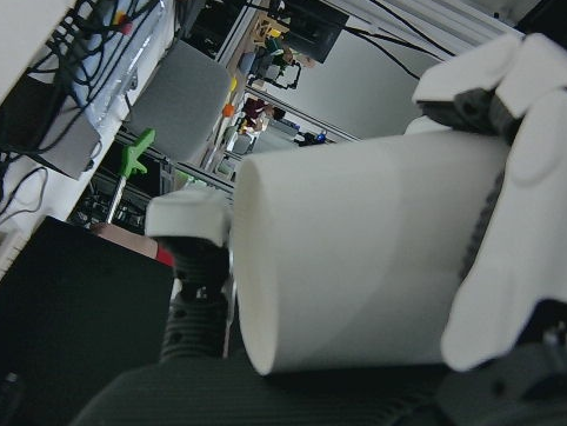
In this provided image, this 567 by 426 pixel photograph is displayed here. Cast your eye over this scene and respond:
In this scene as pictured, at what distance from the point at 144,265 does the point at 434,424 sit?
0.573 m

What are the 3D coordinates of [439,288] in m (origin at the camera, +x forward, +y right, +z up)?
(0.105, 0.030, -0.015)

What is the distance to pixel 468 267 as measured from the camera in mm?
104

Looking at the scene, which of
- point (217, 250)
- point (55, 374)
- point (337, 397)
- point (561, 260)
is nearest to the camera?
point (561, 260)

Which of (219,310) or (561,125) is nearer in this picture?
(561,125)

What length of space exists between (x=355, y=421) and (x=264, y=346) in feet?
0.081

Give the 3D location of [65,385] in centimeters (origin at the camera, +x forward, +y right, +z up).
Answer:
(57.6, -22.8, -18.0)

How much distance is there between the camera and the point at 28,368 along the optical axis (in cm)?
58.2

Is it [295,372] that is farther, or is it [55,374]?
[55,374]

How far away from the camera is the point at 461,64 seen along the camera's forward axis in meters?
0.116

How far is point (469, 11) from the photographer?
65.2 centimetres

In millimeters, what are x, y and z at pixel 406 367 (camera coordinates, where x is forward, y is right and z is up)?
(112, 25, -32)

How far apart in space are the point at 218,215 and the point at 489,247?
81 mm

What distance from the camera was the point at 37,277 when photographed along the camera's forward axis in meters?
0.628

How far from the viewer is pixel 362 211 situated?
105 millimetres

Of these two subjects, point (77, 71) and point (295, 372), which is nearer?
point (295, 372)

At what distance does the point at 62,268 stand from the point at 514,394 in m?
0.625

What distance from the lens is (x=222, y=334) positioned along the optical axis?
16.2cm

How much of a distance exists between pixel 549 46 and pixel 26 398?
61.0 cm

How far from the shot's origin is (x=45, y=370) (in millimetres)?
582

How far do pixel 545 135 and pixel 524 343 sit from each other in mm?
32

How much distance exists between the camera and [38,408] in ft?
1.861

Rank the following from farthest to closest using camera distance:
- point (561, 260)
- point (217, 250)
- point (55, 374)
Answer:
point (55, 374) > point (217, 250) > point (561, 260)
